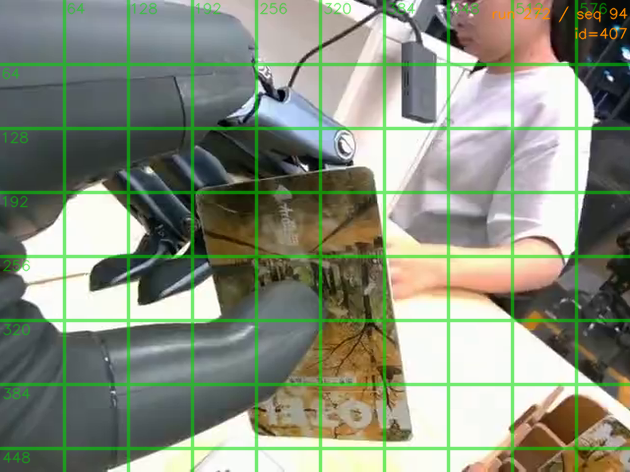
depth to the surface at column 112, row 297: 29.7 cm.
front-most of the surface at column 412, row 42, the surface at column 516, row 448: The surface at column 516, row 448.
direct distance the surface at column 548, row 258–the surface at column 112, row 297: 50.0 cm.
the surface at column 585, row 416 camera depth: 20.6 cm.
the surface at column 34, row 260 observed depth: 29.2 cm.
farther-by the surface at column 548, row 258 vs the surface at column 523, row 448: 33.3 cm.
